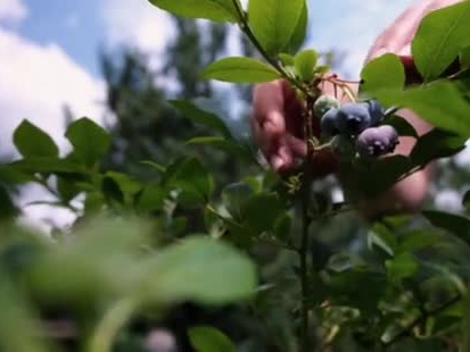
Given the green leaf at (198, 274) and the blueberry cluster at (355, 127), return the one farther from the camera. the blueberry cluster
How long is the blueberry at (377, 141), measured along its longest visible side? 1.6 cm
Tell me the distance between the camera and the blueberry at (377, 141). 43.8 cm
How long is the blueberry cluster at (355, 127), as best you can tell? 3.4 cm
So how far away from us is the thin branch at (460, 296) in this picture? 49.8 cm
